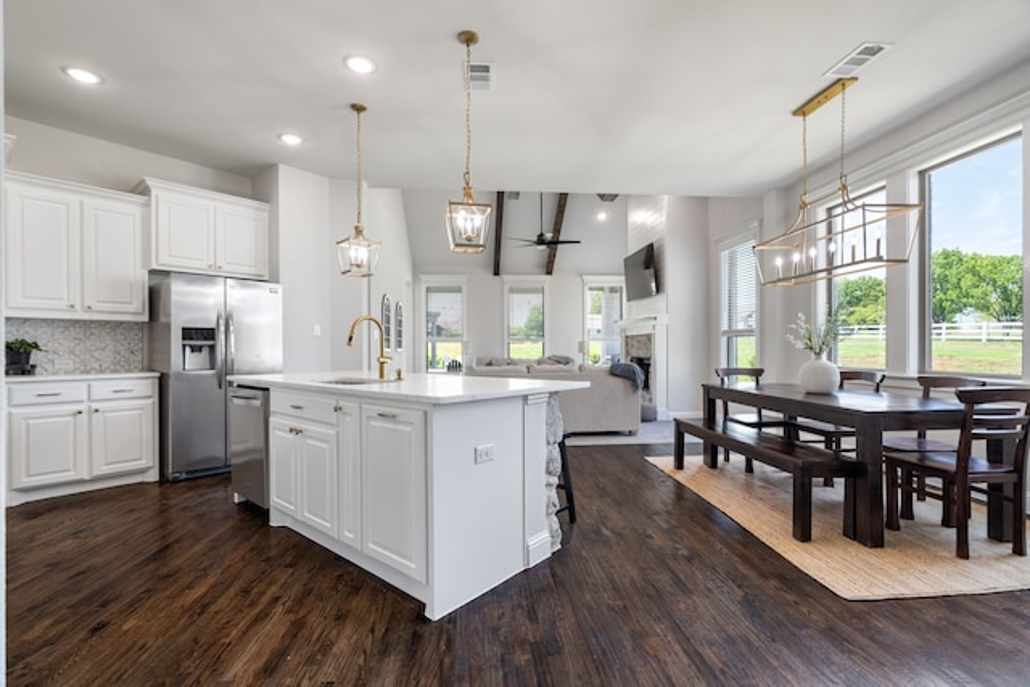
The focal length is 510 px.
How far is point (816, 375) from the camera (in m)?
3.56
